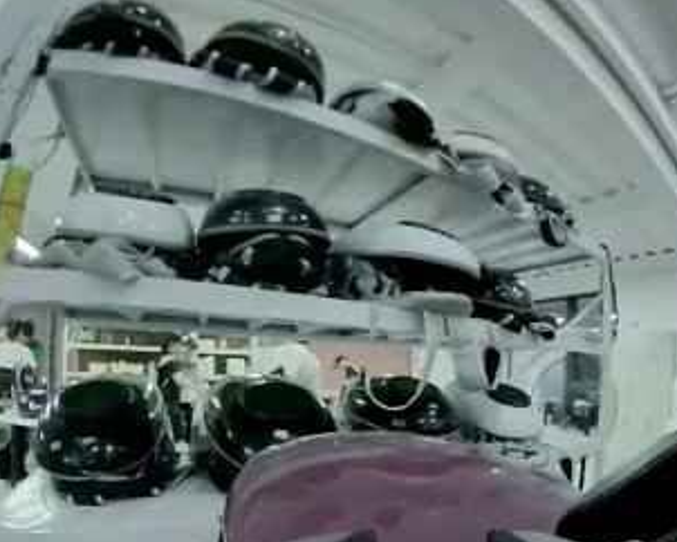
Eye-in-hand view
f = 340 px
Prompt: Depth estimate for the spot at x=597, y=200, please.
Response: ~100.1 inches

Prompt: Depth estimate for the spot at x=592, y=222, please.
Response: ~108.7 inches

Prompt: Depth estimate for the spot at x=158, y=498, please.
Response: ~23.1 inches

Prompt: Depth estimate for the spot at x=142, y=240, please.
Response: ~23.4 inches

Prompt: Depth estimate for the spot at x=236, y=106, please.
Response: ~28.2 inches

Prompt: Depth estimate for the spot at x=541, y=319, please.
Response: ~35.0 inches

